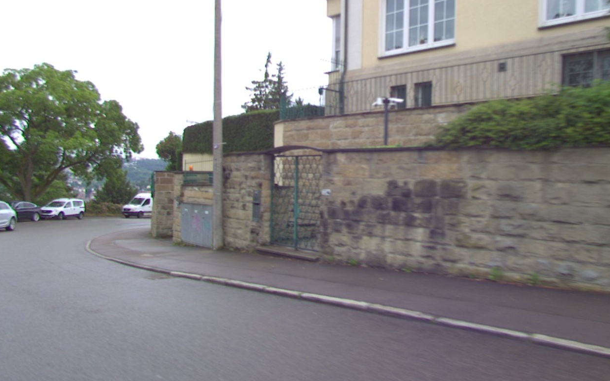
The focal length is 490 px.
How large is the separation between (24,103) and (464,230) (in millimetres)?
43418

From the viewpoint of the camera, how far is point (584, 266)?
22.3ft

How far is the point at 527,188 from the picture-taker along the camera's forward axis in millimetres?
7424

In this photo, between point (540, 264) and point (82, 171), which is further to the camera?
point (82, 171)

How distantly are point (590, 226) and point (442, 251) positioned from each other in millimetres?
2563

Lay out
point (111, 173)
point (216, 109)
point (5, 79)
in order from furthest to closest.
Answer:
point (111, 173), point (5, 79), point (216, 109)

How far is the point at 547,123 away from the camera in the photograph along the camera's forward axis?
6971mm

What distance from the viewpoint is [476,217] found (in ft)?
26.5

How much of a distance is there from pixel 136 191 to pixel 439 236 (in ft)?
209

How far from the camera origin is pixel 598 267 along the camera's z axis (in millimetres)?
6654

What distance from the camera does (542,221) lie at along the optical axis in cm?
720

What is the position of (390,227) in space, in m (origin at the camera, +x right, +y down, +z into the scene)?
(1.67, 0.69, 9.36)

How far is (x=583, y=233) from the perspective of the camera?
22.3ft

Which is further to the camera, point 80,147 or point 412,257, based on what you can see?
point 80,147

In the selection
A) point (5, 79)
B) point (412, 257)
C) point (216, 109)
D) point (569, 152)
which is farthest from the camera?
point (5, 79)

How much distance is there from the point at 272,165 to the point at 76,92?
141ft

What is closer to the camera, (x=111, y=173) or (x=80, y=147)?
(x=80, y=147)

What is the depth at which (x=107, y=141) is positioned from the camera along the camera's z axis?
48.5 meters

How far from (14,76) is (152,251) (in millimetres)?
36111

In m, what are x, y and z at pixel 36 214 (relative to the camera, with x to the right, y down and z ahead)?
(-20.95, 1.79, 41.23)

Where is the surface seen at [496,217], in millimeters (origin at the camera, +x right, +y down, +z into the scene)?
(3164, 437, 7779)

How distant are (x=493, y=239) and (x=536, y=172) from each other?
1.27 meters

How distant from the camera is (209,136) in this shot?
88.5ft
